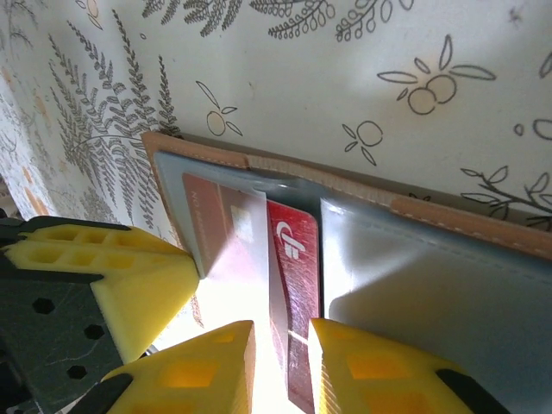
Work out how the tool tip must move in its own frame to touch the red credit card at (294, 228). 0.3 cm right / 2.8 cm up / 1.0 cm forward.
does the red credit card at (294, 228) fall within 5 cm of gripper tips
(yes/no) Yes.
